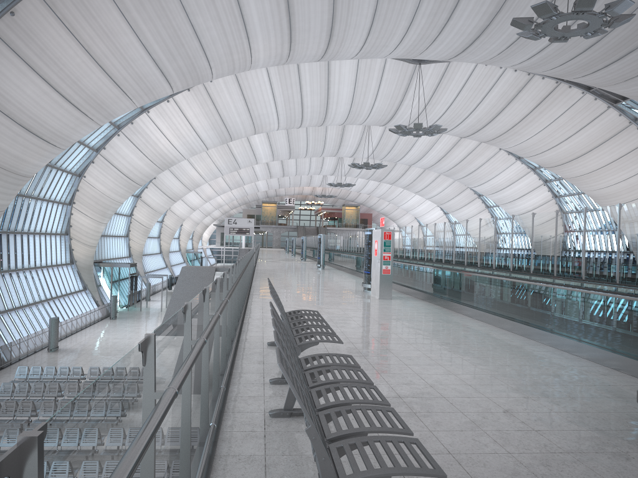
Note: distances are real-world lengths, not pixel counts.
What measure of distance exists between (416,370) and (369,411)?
1719mm

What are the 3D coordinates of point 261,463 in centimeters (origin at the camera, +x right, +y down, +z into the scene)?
(-36, 141, 346)

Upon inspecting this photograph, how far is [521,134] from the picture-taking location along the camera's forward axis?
1794 inches

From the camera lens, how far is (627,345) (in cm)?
652

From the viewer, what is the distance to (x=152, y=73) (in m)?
25.3

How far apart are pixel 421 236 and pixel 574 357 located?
13.2m

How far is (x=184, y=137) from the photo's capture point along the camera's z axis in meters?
41.9

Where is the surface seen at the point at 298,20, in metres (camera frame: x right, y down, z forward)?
(-0.91, -9.82, 24.83)

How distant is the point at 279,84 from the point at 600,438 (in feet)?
125

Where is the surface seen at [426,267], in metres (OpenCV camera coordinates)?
(2.82, 0.76, 14.51)

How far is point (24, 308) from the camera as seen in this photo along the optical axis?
32401 mm

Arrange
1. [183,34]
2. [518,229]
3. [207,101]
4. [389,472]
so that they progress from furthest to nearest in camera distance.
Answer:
[207,101] > [183,34] > [518,229] > [389,472]

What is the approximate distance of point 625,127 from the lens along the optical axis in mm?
41986

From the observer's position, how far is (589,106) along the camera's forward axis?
41226mm

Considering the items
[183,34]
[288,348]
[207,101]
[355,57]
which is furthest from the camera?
[207,101]

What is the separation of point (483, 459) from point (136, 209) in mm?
59393

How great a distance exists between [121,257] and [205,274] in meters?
33.7

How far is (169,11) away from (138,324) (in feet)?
81.9

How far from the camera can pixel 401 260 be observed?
72.3ft

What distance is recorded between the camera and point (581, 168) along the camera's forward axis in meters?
47.0

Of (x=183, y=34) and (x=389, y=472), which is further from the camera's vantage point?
(x=183, y=34)

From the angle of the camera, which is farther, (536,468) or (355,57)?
(355,57)

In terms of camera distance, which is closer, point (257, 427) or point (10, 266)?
point (257, 427)
